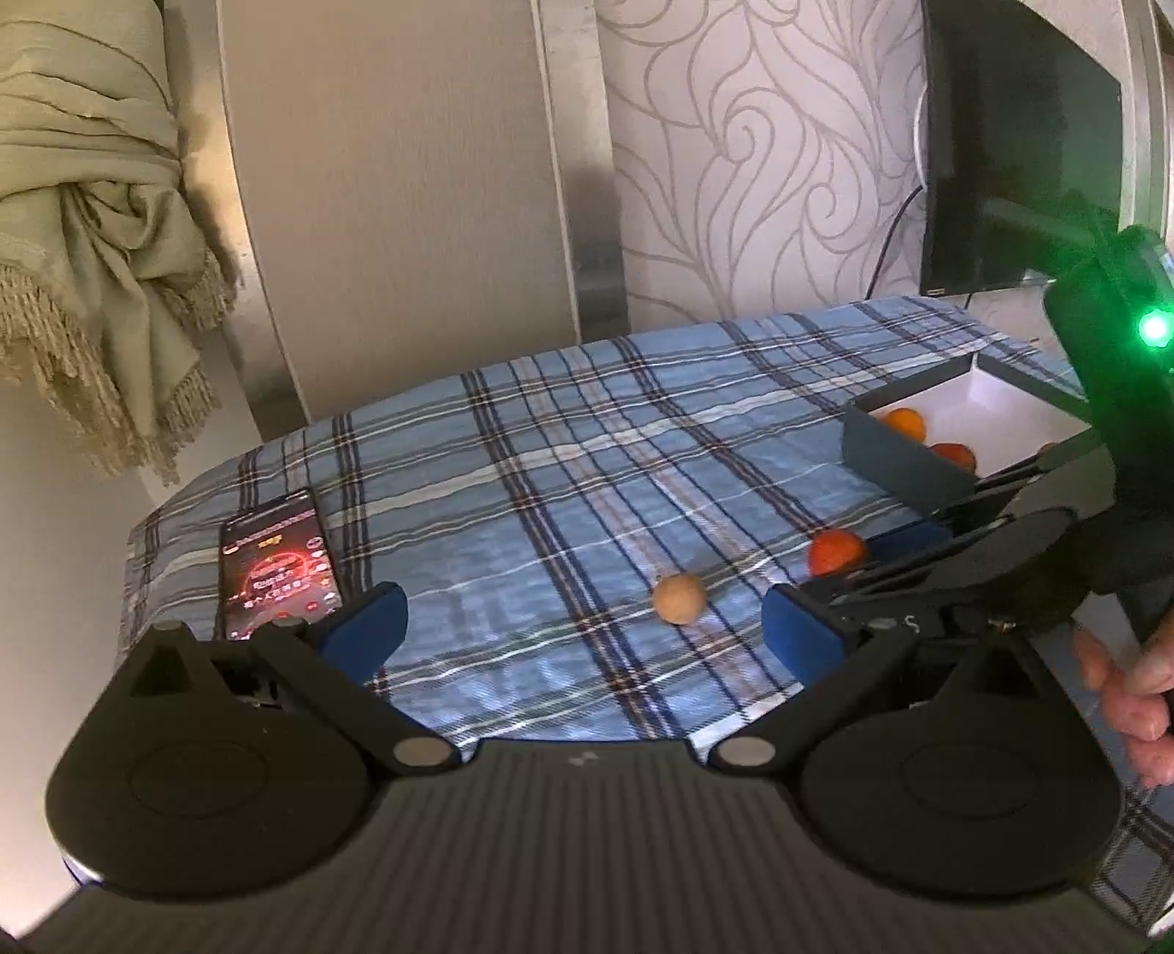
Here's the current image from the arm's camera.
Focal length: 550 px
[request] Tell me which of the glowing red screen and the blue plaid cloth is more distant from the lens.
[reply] the blue plaid cloth
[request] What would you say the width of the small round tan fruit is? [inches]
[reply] 0.9 inches
